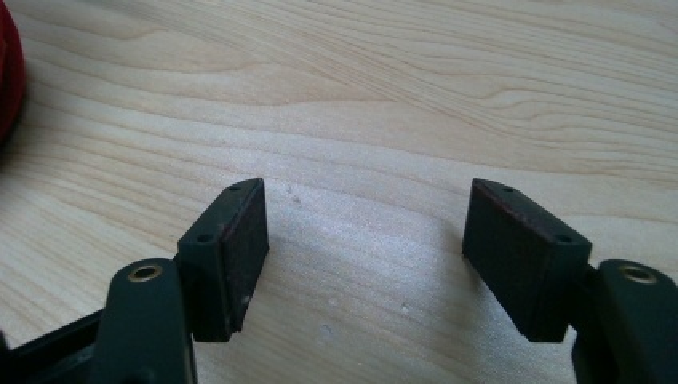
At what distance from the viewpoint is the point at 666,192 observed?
0.400 ft

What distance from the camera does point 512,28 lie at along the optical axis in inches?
6.35

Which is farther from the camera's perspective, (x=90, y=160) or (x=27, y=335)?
(x=90, y=160)

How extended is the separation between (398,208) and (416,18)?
0.331 feet

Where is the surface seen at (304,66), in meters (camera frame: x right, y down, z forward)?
(-0.014, -0.053, 0.148)

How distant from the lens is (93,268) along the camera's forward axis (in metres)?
0.107

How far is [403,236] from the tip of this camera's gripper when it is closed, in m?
0.015

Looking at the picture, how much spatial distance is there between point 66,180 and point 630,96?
0.221 m

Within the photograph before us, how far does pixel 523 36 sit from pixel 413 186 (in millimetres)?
99

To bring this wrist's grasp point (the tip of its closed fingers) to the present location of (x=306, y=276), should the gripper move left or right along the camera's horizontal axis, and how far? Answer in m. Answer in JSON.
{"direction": "left", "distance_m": 0.019}

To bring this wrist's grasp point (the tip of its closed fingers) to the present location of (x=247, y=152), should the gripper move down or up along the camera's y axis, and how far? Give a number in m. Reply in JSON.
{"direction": "up", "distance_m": 0.021}

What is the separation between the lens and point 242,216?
7.6 cm

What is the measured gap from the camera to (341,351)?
9.7cm

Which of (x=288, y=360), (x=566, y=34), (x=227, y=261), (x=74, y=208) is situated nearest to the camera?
(x=227, y=261)

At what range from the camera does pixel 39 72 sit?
5.75 inches

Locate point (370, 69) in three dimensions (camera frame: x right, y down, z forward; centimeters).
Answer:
(1.4, -5.2, 14.8)

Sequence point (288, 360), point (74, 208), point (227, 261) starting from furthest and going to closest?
point (74, 208)
point (288, 360)
point (227, 261)

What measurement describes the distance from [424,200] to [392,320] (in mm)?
41

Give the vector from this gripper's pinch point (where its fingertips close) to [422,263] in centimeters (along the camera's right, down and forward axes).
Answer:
(1.8, 1.6, -0.3)

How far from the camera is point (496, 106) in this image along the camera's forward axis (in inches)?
5.47

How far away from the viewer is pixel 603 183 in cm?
12.3

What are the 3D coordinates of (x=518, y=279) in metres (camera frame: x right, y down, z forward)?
(0.038, 0.018, 0.073)

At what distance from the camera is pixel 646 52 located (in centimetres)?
15.5

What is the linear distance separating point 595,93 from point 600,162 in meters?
0.035

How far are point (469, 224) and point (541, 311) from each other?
0.031 metres

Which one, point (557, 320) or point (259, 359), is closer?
point (557, 320)

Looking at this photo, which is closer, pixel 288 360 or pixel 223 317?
pixel 223 317
